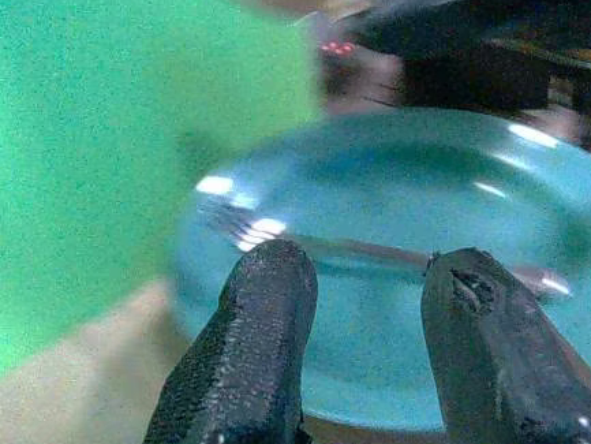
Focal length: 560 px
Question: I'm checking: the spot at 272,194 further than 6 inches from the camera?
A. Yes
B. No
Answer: A

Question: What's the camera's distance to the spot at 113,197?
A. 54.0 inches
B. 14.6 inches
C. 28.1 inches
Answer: B

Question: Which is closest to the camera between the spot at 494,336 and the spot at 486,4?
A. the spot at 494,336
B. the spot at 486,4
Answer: A

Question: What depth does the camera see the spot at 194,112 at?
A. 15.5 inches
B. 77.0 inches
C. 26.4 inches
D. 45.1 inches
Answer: A

